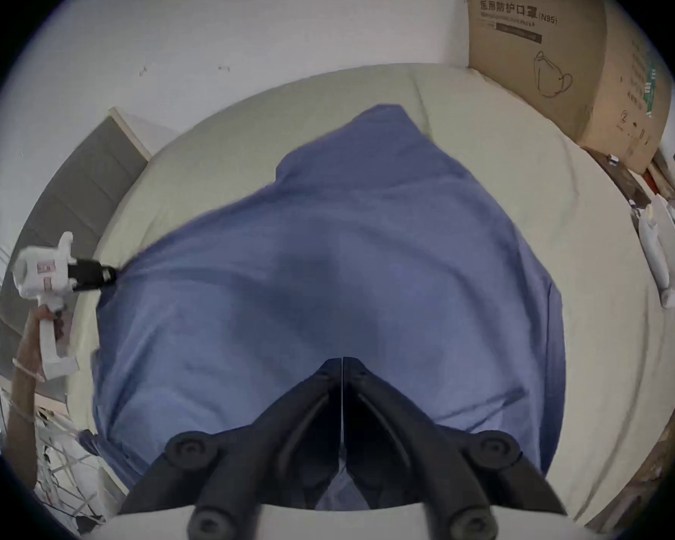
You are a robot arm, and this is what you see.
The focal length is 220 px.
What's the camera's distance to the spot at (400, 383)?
Roughly 13.1 cm
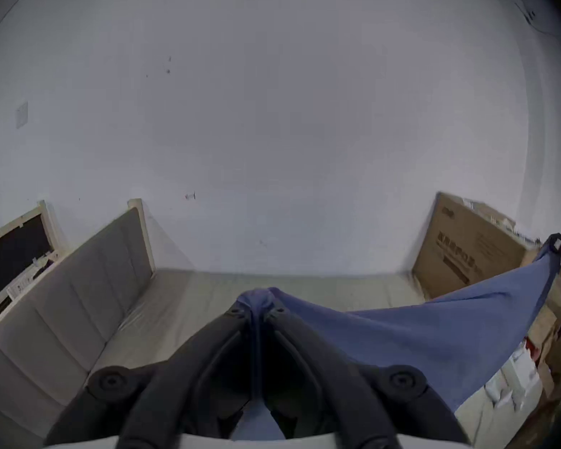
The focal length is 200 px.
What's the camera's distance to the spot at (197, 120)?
Roughly 68.3 cm
